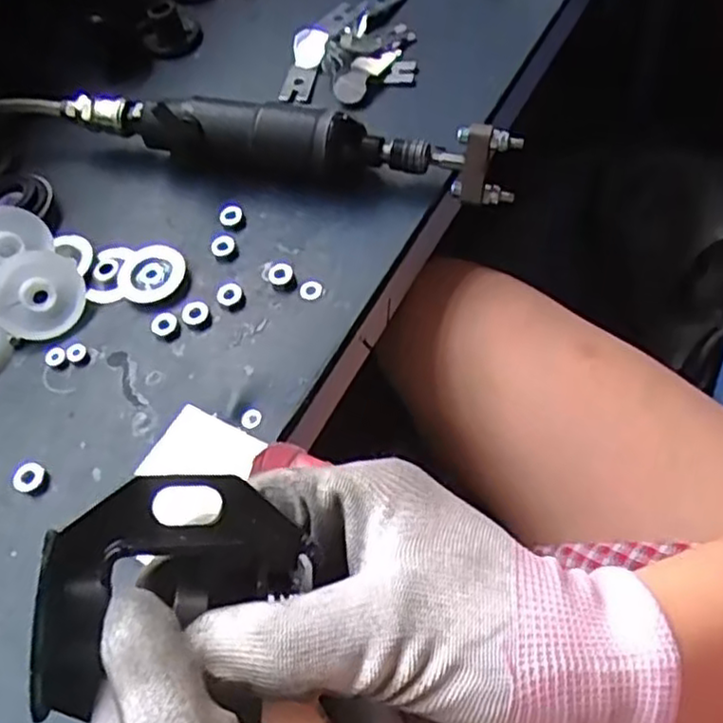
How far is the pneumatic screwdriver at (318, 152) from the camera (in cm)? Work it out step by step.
Edge pixels: (65, 118), (514, 192)
Actual size across the view ~ 27.7 cm
Size in pixels = sqrt((514 - 65)**2 + (192 - 118)**2) = 455 px
Focal length ~ 710 px
Distance = focal length * actual size / size in pixels = 710 * 27.7 / 455 = 43.2 cm
